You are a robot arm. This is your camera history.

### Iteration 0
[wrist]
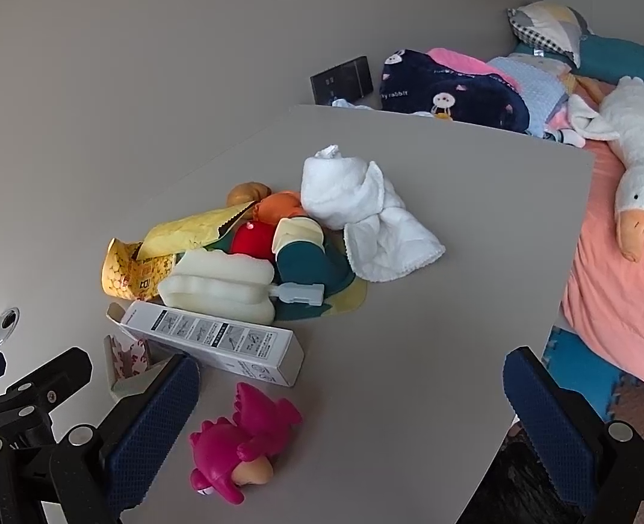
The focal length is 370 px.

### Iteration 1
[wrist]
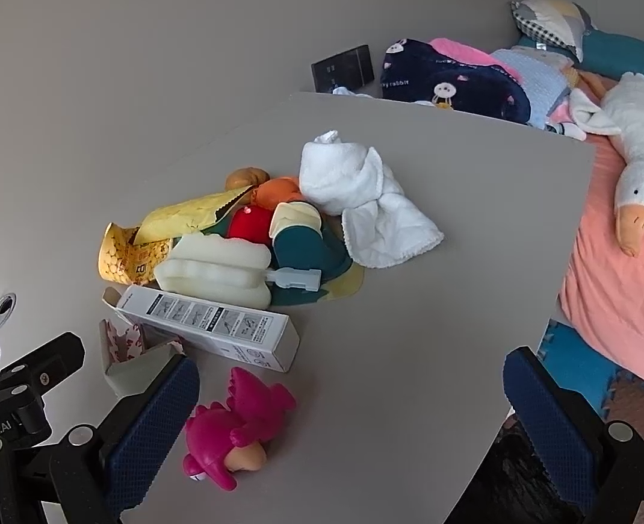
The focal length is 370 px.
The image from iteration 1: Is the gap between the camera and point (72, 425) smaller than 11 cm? no
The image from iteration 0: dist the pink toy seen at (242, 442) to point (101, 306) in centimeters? Estimated: 23.9 cm.

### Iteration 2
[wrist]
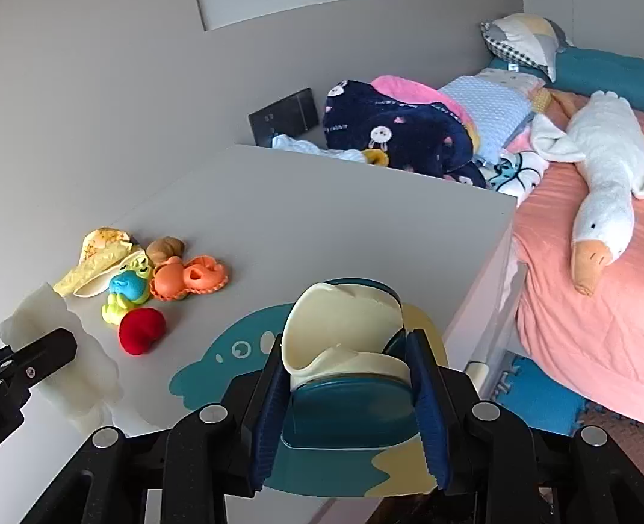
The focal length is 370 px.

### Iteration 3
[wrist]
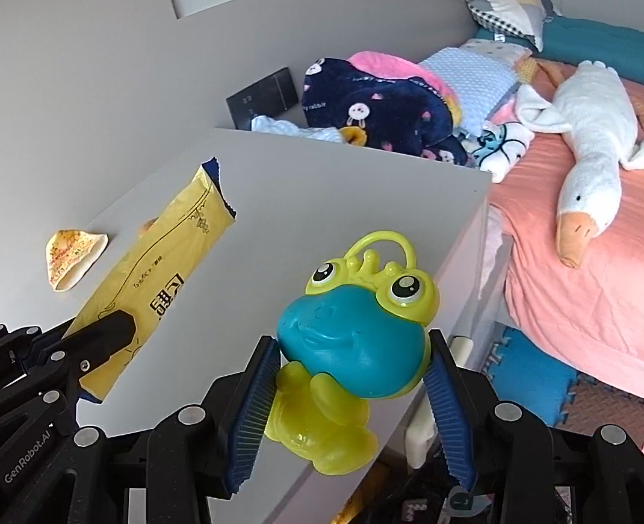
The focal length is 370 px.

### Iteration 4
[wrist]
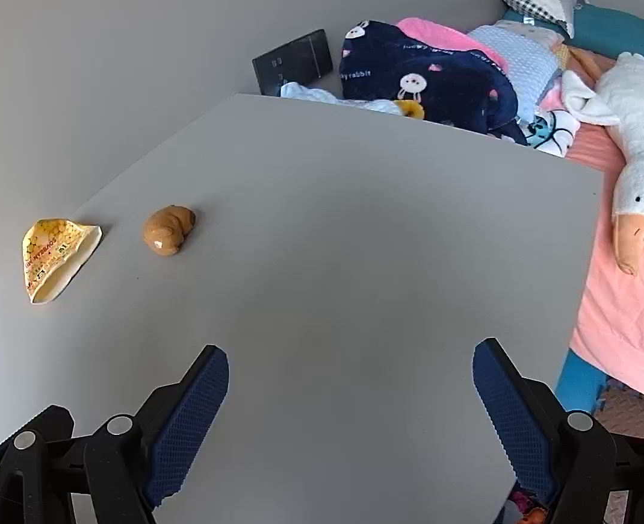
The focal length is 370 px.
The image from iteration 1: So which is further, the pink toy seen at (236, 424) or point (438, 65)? It's point (438, 65).
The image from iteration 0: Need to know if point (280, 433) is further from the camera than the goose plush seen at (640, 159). no
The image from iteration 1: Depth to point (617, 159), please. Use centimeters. Around 73.0 cm.
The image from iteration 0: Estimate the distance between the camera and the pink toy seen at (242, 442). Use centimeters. 16.1 cm, roughly.
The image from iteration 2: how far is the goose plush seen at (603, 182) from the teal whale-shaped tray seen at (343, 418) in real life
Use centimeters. They're about 87.7 cm apart.
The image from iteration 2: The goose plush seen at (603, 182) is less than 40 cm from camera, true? no
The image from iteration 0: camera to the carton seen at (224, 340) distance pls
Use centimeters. Approximately 22.1 cm.
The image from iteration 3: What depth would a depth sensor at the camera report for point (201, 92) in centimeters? The camera is 58.5 cm from point (201, 92).
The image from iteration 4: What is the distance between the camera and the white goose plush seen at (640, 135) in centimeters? 56.5 cm or so.
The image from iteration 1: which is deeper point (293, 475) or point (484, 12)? Point (484, 12) is deeper.
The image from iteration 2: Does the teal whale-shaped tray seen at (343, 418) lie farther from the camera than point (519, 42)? no
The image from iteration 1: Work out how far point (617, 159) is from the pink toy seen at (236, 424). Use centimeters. Around 106.5 cm.
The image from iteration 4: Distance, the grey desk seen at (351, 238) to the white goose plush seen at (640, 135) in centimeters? Best guess: 79.9 cm.
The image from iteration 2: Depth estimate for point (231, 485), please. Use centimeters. Roughly 6.6 cm.
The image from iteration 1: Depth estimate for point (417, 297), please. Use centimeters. It's roughly 24.0 cm from the lens.
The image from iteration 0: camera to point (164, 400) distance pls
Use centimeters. 8.7 cm, roughly.
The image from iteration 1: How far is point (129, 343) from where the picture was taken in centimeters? About 23.8 cm from the camera.
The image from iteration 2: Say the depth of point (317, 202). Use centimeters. About 43.1 cm.
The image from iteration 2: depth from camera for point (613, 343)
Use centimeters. The camera is 62.9 cm from point (613, 343).
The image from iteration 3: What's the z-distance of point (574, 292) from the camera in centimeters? It's 67.2 cm away.
